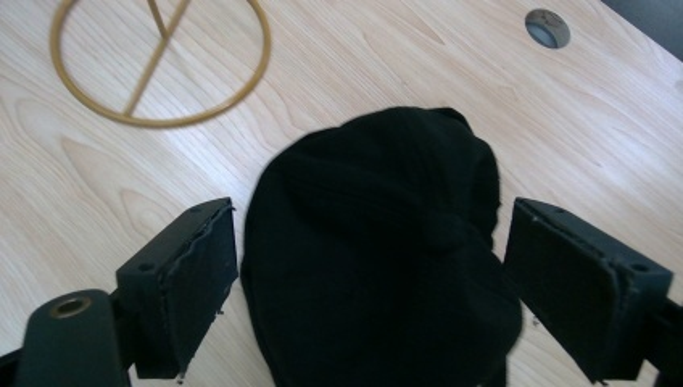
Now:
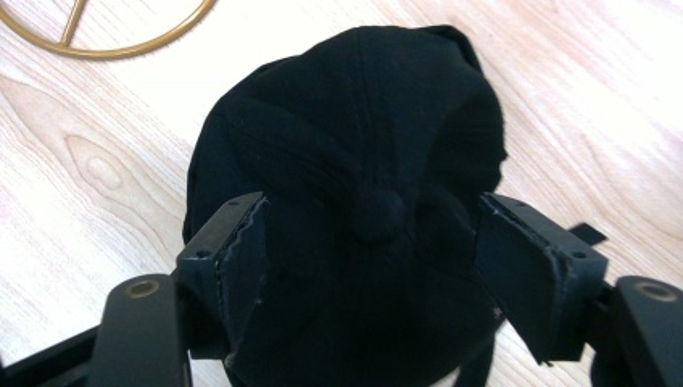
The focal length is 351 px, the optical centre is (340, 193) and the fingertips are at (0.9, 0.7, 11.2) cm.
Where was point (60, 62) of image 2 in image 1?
[121, 129]
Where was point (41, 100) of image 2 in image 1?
[101, 161]
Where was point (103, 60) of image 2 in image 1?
[160, 128]
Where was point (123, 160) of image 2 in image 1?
[172, 212]
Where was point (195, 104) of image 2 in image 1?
[237, 166]
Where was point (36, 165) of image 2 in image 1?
[91, 216]
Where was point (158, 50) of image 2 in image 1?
[207, 121]
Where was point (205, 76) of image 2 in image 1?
[246, 143]
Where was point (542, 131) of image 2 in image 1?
[518, 188]
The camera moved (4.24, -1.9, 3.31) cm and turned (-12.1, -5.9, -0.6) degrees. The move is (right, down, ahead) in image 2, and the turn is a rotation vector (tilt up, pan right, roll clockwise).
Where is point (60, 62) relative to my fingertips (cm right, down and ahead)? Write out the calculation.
Same point in image 1: (121, 129)
Lens distortion: small
With the camera's turn undone = (121, 129) rotated by (12.1, 5.9, 0.6) degrees = (158, 52)
Shift in x = 158 - 60 = 98 px
Pixels from centre = 158 - 340 = -182 px
Depth = (focal length · move right - pixels from centre · move ahead) / shift = (351 · 4.24 - (-182) · 3.31) / 98 = (1488.24 - (-602.42)) / 98 = 2090.66 / 98 = 21.3 cm
Right of the camera ≈ -17.2 cm
Down from the camera ≈ -8.0 cm
From the fingertips = (right, down, depth) - fingertips = (-17.2, -8.0, 21.3) - (0.9, 0.7, 11.2) = (-18.1, -8.7, 10.1) cm
Between the fingers? no
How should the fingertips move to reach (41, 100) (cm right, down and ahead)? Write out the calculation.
Same point in image 1: (101, 161)
Lens distortion: small
With the camera's turn undone = (101, 161) rotated by (12.1, 5.9, 0.6) degrees = (143, 86)
Shift in x = 143 - 41 = 102 px
Pixels from centre = 143 - 340 = -197 px
Depth = (focal length · move right - pixels from centre · move ahead) / shift = (351 · 4.24 - (-197) · 3.31) / 102 = (1488.24 - (-652.07)) / 102 = 2140.31 / 102 = 21.0 cm
Right of the camera ≈ -18.1 cm
Down from the camera ≈ -5.6 cm
From the fingertips = (right, down, depth) - fingertips = (-18.1, -5.6, 21.0) - (0.9, 0.7, 11.2) = (-19.0, -6.3, 9.8) cm
Between the fingers? no
